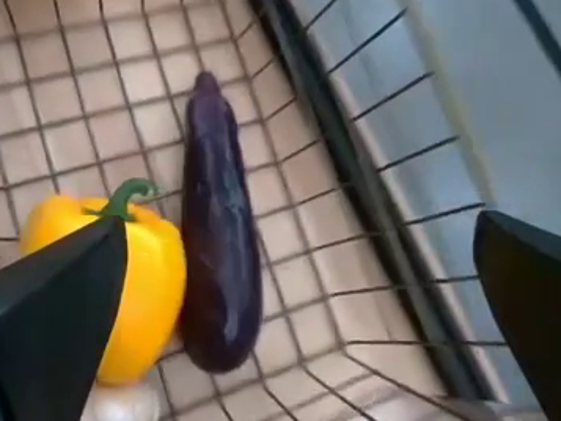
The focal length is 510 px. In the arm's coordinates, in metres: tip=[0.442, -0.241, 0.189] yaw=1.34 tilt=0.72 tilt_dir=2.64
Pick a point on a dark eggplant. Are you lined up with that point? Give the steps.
Dark eggplant: at (216, 230)
Where the gripper would land, going straight down: (194, 298)
Error right in the picture ~ 0.009 m
Error up in the picture ~ 0.032 m
Picture right, in the arm's axes = (cos(yaw), sin(yaw)) = (cos(1.34), sin(1.34)) = (0.229, 0.973)
Picture up, in the arm's axes = (-sin(yaw), cos(yaw)) = (-0.973, 0.229)
Move = error right * picture right + error up * picture up = 0.009 * (0.229, 0.973) + 0.032 * (-0.973, 0.229) = (-0.029, 0.016) m
Target = tip + move = (0.442, -0.241) + (-0.029, 0.016) = (0.413, -0.225) m
Distance to move = sqrt((-0.029)**2 + 0.016**2) = 0.033 m
Lined up (within 0.02 m)? 0.033 >= 0.02, so no
